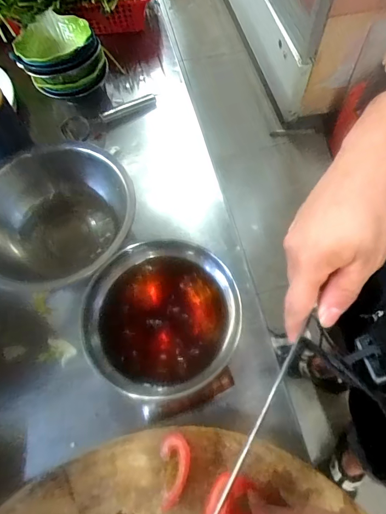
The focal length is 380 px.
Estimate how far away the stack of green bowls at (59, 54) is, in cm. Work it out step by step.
Opposite edges: (36, 18), (95, 90)
Real span ≈ 14.6 cm
Apparent span = √((95 - 36)² + (90 - 18)²) = 93 px
Distance = focal length × real span / apparent span = 380 × 14.6 / 93 = 59.7 cm
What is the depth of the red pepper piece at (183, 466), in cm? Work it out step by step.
Opposite edges: (174, 432), (176, 505)
Real span ≈ 6.6 cm
Apparent span = √((176 - 174)² + (505 - 432)²) = 73 px
Distance = focal length × real span / apparent span = 380 × 6.6 / 73 = 34.4 cm
